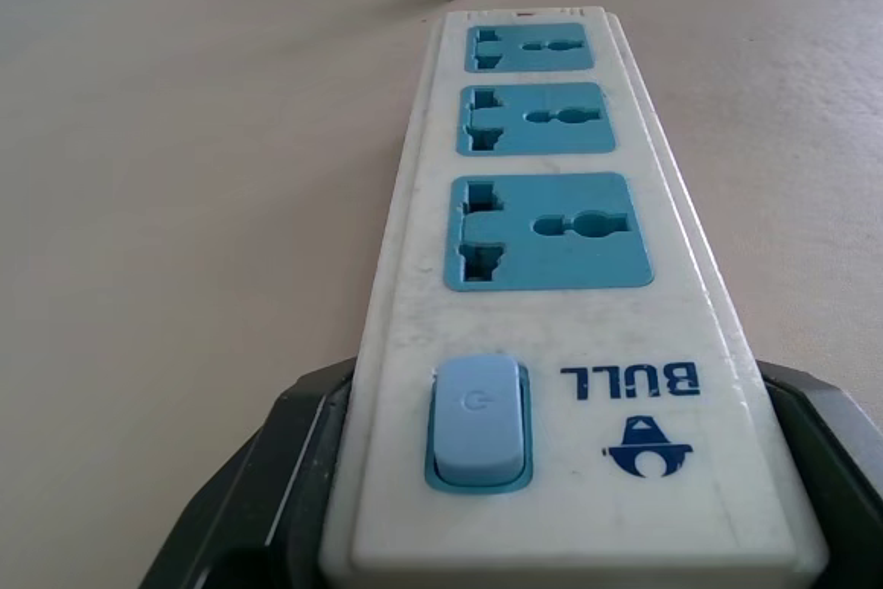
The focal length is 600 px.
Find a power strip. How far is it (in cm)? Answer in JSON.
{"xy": [556, 268], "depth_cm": 9.3}
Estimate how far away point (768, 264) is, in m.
0.147
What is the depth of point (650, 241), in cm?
9.7
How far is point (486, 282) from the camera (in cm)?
9.2
